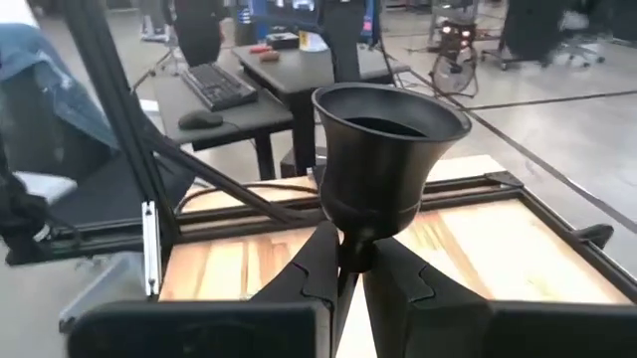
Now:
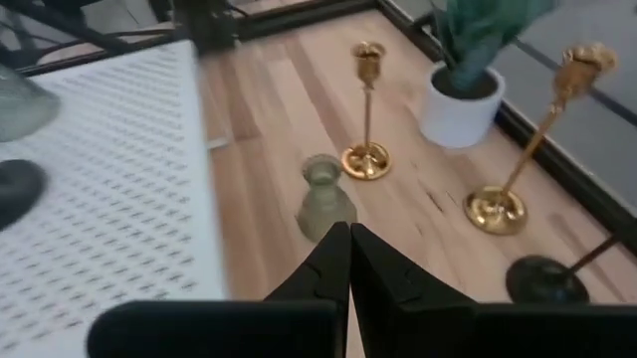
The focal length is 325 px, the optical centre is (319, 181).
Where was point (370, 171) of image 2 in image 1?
out of view
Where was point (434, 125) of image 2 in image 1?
out of view
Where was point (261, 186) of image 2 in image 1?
out of view
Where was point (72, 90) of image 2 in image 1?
hidden
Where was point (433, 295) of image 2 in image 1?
on the gripper
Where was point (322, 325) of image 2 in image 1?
on the gripper
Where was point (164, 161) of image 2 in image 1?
out of view
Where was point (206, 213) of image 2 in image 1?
out of view
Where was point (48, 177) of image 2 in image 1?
out of view
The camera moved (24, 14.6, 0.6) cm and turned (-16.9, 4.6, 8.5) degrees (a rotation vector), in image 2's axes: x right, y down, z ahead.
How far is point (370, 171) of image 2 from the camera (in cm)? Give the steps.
In image 1: out of view, so can't triangulate
Estimated depth: about 41.7 cm
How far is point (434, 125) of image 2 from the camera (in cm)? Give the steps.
In image 1: out of view, so can't triangulate
Estimated depth: about 42.8 cm
